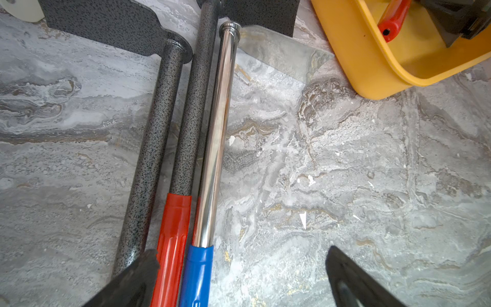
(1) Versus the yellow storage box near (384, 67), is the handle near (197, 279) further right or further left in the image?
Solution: left
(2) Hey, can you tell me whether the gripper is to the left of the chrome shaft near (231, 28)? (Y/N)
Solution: N
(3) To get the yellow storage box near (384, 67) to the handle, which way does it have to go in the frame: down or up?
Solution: down
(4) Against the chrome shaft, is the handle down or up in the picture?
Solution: down
